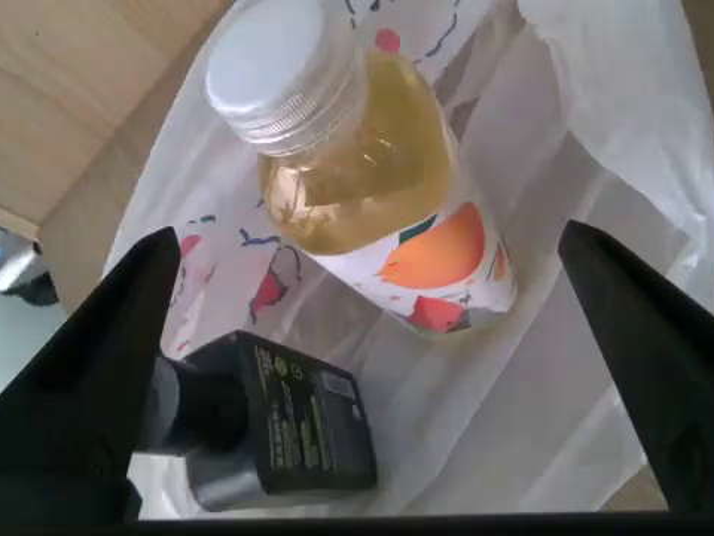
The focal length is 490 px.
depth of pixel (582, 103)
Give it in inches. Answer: About 8.1in from the camera.
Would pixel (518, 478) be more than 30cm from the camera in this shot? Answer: No.
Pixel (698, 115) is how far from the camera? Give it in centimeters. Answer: About 19.7cm from the camera.
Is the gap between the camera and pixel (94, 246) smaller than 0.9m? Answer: Yes.
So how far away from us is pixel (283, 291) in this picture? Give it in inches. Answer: It's roughly 11.8in from the lens.
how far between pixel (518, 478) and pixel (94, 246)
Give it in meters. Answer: The distance is about 0.394m.
